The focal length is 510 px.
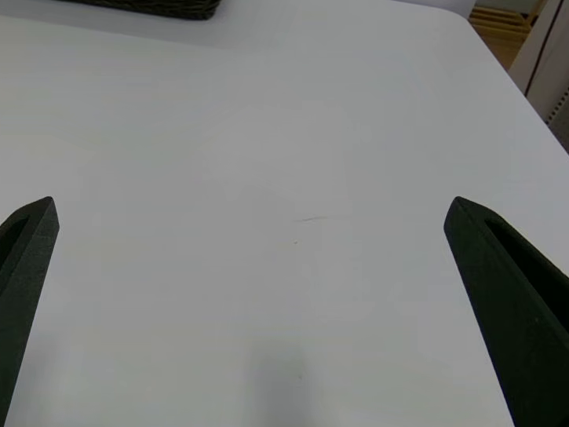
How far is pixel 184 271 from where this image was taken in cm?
23.9

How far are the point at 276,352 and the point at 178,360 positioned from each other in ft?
0.139

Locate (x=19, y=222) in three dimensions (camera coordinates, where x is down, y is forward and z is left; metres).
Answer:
(0.002, 0.110, 0.062)

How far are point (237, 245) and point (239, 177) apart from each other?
6.0 centimetres

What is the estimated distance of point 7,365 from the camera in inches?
3.59

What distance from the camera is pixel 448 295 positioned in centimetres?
26.6

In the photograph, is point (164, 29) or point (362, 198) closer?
point (362, 198)

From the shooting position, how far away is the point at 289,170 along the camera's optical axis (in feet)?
1.060

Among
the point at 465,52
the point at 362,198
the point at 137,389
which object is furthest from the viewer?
the point at 465,52

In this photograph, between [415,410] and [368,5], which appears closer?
[415,410]

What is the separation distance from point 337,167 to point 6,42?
274 millimetres

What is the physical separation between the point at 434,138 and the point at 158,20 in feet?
0.862

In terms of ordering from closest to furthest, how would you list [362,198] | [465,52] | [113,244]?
[113,244], [362,198], [465,52]

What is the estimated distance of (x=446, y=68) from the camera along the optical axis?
19.68 inches

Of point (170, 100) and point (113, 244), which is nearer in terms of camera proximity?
point (113, 244)

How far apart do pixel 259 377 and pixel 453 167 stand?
22.3 cm

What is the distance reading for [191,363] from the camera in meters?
0.203

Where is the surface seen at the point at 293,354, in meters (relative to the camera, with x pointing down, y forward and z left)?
(0.061, 0.218, -0.003)

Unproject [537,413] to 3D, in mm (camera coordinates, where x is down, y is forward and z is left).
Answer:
(37, 99, -46)

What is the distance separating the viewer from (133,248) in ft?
0.797

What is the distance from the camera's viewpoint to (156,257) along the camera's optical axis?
24.2 cm

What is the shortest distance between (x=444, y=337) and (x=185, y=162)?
0.562ft

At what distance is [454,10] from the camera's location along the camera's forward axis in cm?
63.7
